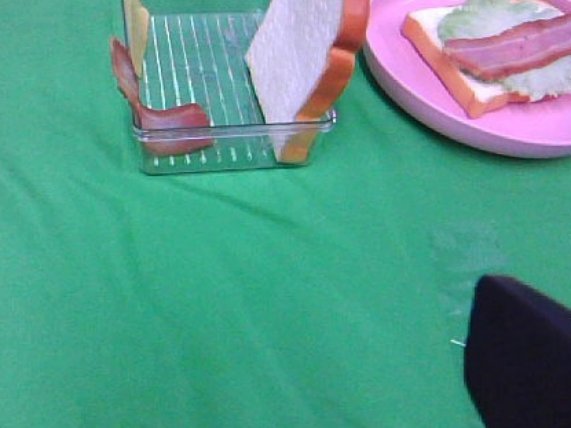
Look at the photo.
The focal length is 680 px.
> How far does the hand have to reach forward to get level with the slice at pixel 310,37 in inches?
Roughly 12.9 inches.
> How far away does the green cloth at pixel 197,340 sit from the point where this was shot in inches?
Looks like 15.2 inches.
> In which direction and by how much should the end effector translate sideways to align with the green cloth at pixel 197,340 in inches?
Estimate: 0.2 inches right.
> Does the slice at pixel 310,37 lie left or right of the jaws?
Confirmed: right.
